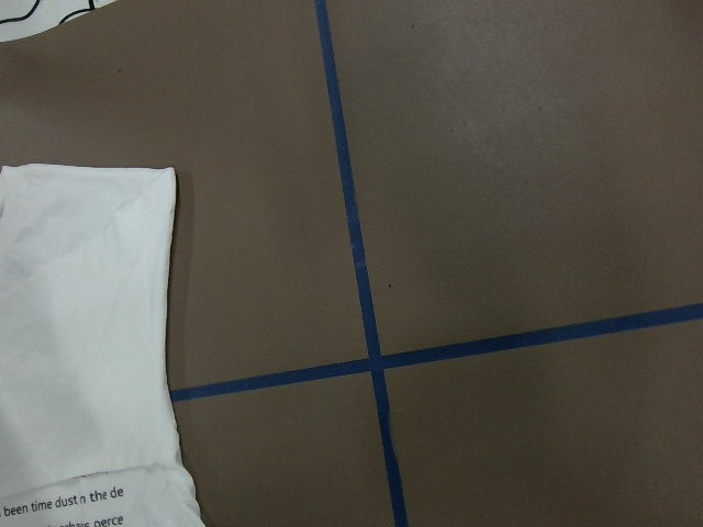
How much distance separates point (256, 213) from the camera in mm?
438

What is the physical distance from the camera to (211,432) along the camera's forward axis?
0.421m

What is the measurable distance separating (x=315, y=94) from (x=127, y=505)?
0.385 metres

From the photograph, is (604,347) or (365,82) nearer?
(604,347)

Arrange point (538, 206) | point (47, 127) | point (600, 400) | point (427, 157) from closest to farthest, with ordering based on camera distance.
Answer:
point (600, 400) < point (538, 206) < point (427, 157) < point (47, 127)

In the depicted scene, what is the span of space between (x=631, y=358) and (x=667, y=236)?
8.7cm

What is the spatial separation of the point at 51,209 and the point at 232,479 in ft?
1.046

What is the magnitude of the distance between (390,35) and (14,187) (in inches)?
15.98

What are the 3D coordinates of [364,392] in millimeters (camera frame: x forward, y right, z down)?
(390, 9, 100)

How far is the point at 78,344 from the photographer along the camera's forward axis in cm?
46.9

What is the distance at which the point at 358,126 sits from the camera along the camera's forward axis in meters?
0.422

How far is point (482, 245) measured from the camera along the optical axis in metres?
0.380

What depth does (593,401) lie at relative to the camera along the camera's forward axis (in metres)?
0.344

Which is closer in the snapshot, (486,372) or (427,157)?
(486,372)

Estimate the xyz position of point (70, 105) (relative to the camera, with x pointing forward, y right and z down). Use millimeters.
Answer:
(516, -287, -159)

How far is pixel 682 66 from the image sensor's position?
1.170ft

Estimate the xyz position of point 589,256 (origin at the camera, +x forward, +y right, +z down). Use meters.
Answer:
(0.357, 0.166, -0.004)

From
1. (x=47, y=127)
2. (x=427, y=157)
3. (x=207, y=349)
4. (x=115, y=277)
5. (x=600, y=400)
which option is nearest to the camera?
(x=600, y=400)

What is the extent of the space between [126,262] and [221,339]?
12.0 centimetres

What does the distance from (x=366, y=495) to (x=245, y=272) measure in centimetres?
20.2

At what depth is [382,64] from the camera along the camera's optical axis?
42.4 cm

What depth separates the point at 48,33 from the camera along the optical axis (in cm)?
53.9

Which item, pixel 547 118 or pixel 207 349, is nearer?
pixel 547 118
